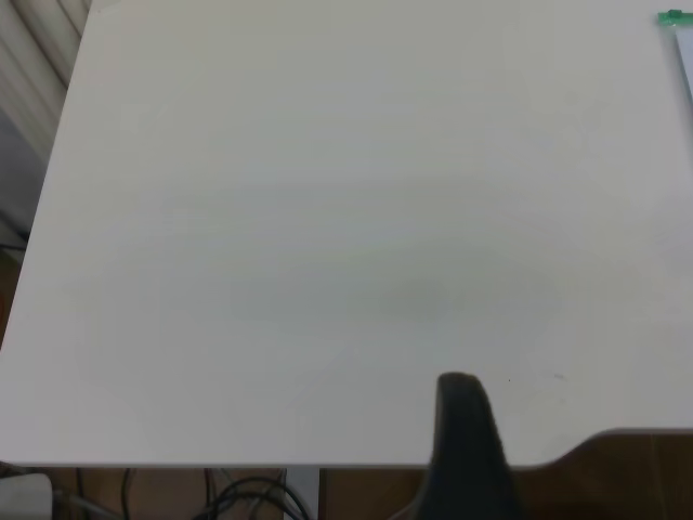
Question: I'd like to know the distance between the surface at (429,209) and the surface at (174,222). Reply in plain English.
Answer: The straight-line distance between the surface at (429,209) and the surface at (174,222) is 8.4 inches.

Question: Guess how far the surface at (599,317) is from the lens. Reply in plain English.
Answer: The surface at (599,317) has a depth from the camera of 19.3 inches.

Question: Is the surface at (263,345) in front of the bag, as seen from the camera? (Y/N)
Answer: Y.

